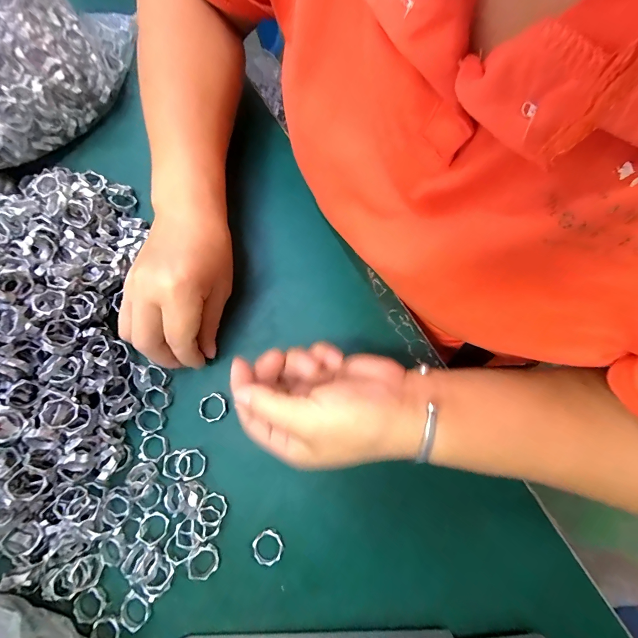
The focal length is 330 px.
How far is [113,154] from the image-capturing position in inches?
12.88

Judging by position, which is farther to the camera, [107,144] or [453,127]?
[107,144]

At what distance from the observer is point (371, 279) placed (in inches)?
11.20

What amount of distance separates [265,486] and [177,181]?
23.6 cm

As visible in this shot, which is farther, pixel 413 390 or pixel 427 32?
pixel 413 390

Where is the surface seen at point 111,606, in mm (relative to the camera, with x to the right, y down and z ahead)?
(-148, 206, 236)

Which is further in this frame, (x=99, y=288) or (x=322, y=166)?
(x=99, y=288)

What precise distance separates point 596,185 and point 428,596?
266 millimetres

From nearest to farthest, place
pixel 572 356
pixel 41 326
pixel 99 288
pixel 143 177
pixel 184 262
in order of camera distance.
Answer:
pixel 572 356
pixel 184 262
pixel 41 326
pixel 99 288
pixel 143 177

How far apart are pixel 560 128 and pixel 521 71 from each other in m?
0.023

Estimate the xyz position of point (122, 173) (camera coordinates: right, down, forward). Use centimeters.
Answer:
(-18.9, -14.0, 31.8)

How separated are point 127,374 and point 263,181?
207 mm

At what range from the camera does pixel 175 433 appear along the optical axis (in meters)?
0.261

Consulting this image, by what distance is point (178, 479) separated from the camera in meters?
0.249

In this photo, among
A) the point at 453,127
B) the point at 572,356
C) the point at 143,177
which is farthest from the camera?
the point at 143,177

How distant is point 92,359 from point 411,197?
25.3 cm

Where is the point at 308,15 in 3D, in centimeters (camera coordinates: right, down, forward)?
(-0.5, -15.9, 17.3)

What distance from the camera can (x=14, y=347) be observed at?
0.234 m

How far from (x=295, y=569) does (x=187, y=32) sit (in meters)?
0.386

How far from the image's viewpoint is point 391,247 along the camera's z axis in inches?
8.02

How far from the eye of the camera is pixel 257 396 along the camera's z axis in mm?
194

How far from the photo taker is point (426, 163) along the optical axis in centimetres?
17.0

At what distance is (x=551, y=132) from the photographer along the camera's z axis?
10.8cm
